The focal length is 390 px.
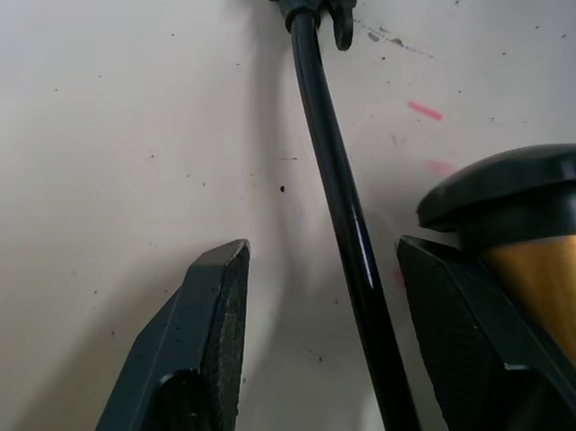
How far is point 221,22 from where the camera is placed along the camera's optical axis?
0.13 m

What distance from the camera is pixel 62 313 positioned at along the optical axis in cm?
9.7

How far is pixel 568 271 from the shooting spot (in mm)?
71

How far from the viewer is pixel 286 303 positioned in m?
0.10

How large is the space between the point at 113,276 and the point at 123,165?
31 mm

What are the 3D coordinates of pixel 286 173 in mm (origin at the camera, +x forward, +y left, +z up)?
(111, 0, 12)

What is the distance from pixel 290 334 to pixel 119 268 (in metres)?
0.05

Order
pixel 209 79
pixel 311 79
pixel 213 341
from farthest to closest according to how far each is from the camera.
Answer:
pixel 209 79, pixel 311 79, pixel 213 341

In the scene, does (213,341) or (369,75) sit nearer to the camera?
(213,341)

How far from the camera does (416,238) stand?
0.09 metres

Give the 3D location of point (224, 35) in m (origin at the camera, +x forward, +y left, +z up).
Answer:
(0.125, 0.020, 0.057)

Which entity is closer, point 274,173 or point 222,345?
point 222,345

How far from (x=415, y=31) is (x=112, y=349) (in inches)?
5.17

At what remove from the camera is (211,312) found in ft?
0.22

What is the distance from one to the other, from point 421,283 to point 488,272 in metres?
0.01

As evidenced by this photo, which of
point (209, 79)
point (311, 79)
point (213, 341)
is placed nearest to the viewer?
point (213, 341)

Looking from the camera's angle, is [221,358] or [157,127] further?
[157,127]

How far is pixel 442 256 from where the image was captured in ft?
0.26

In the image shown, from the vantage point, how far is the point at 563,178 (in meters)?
0.07

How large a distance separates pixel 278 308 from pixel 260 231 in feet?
0.07

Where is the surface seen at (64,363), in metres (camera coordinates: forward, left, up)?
(0.094, 0.053, -0.035)

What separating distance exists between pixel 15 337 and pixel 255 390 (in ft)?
0.20

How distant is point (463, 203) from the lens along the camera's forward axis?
3.12 inches
